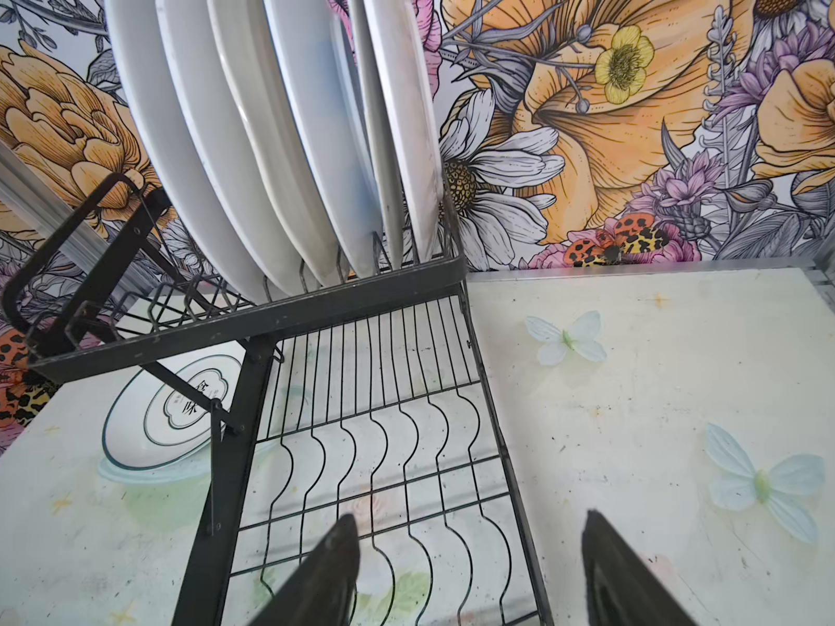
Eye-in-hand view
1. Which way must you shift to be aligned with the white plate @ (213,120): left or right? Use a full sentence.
From the hand's current position, the white plate @ (213,120) is to the left.
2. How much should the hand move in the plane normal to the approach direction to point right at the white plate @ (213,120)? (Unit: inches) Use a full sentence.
It's 4.3 in to the left and 3.8 in up in the gripper's frame.
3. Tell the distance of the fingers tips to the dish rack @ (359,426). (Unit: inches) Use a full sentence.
The separation between the fingertips and the dish rack @ (359,426) measures 13.9 in.
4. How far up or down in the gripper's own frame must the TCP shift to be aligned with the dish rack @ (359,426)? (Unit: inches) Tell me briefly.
Go 7.7 in down.
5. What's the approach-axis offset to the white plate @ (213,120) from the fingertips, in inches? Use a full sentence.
To be level with the white plate @ (213,120), the gripper must still advance 4.6 in.
